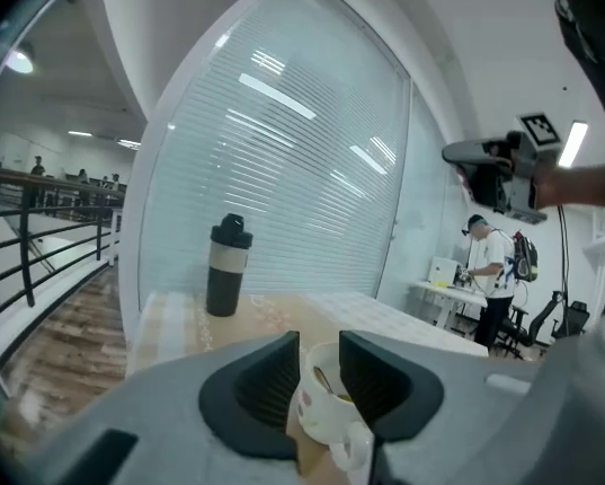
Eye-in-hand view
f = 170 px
Question: Checking: how far is the point at column 309, row 341 from my camera right now?
Answer: 12.9 inches

Question: What is the distance between the camera and the point at column 416, row 109?
Answer: 37.4 inches

Question: Camera-to-point at column 452, row 276 range?
Answer: 48.9 inches

Question: What is the depth value of the point at column 212, row 202?
Answer: 17.4 inches

